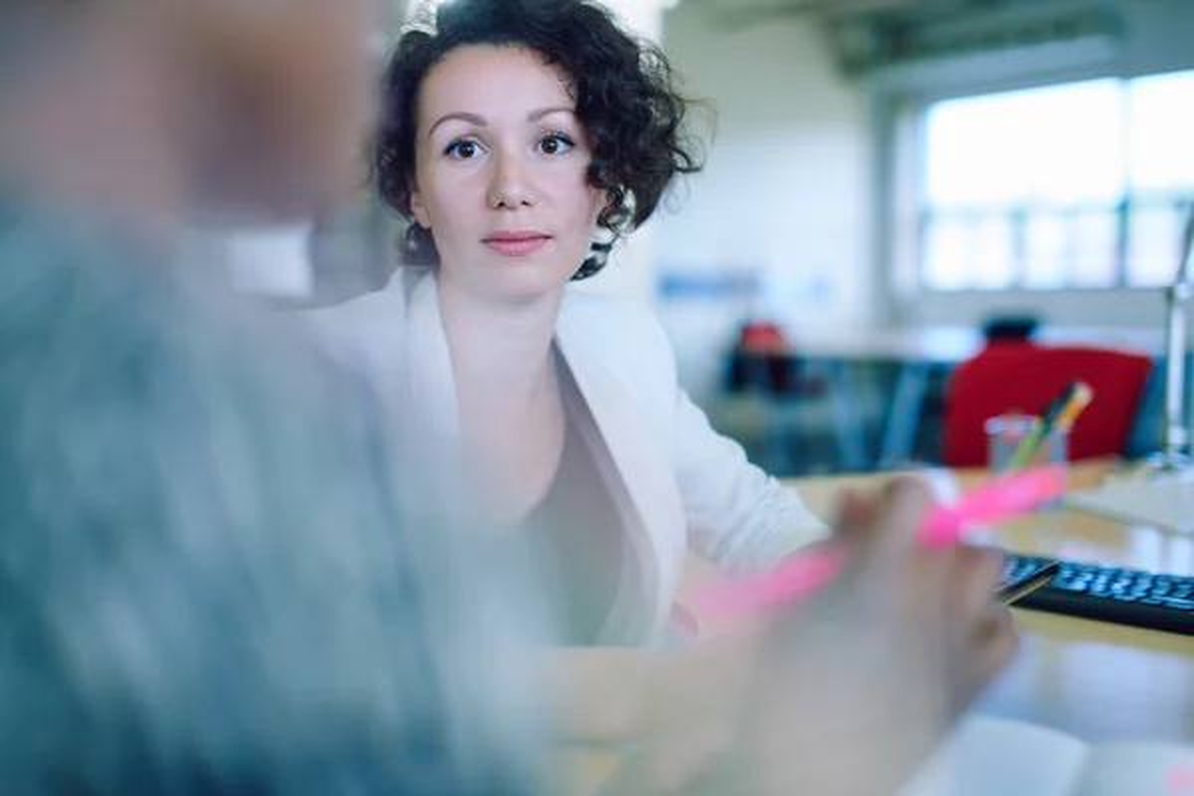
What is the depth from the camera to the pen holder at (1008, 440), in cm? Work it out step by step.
Opposite edges: (987, 444), (1067, 444)
Actual size parallel to the image plane ≈ 7.3 cm
Size in pixels = 1067 - 987 = 80 px
Focal length ≈ 1020 px
Depth = focal length · actual size / size in pixels = 1020 · 7.3 / 80 = 93.1 cm
